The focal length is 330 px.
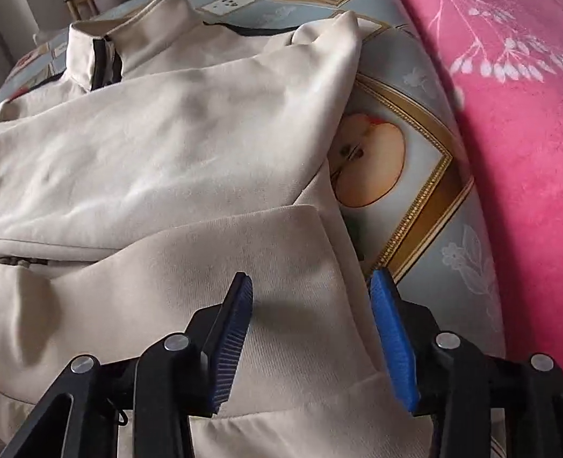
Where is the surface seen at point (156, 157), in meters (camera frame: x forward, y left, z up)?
(0.206, 0.084, 0.046)

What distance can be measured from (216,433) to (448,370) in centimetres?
10.6

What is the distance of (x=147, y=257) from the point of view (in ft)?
0.488

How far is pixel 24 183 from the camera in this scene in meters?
0.231

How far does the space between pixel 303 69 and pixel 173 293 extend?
180 mm

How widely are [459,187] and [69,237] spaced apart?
23.8 cm

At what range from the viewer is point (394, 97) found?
203mm

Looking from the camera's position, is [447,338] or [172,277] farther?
[172,277]

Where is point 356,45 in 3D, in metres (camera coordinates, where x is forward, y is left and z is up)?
(0.211, -0.053, 0.134)

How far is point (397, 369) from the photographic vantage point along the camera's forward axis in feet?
0.269

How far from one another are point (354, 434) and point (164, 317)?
0.093m

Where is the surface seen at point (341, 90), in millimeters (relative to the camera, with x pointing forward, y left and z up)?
(197, -38, 89)

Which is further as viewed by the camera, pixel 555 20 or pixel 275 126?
pixel 555 20

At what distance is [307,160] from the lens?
0.570 feet

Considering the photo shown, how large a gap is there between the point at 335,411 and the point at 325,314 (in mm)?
40

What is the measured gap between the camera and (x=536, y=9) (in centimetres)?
25.7

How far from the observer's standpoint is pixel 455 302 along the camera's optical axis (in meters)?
0.140

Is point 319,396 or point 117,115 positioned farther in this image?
point 117,115

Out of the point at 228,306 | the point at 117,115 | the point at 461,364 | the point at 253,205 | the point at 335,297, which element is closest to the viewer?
the point at 461,364

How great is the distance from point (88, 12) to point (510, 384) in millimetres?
1914

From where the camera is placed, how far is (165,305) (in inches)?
5.52

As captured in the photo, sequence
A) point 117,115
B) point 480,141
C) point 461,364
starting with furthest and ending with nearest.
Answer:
point 117,115, point 480,141, point 461,364

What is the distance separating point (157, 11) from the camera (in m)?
0.270
